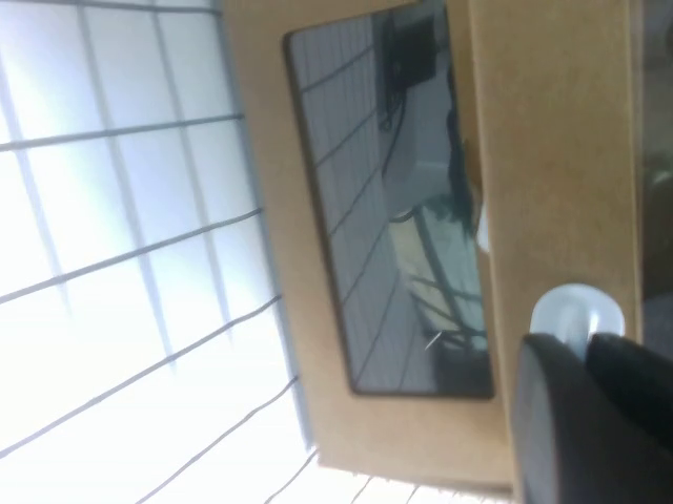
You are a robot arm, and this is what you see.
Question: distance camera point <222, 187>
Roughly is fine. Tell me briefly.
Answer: Seen from the camera, point <222, 187> lies at a depth of 31cm.

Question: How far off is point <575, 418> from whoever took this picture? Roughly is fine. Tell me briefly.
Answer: From the lens, point <575, 418> is about 8cm away.

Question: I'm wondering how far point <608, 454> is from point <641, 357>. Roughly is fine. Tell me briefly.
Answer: In the real scene, point <641, 357> and point <608, 454> are separated by 3cm, point to point.

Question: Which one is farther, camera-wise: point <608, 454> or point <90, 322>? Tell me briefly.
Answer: Out of point <608, 454> and point <90, 322>, the one further from the camera is point <90, 322>.

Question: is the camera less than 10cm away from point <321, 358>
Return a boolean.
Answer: false

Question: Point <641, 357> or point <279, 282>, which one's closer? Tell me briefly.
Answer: Point <279, 282> and point <641, 357> differ in depth, and the closer of them is point <641, 357>.

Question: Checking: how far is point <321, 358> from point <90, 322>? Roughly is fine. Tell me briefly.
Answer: Straight-line distance, point <321, 358> to point <90, 322>: 13cm.

